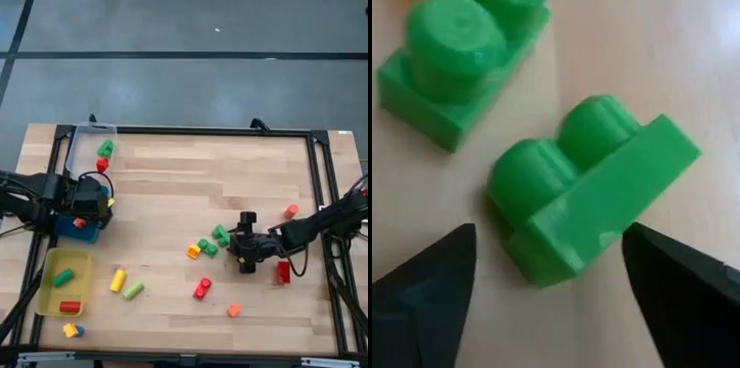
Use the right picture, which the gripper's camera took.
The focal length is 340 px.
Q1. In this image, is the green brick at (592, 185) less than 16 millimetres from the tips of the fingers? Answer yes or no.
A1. no

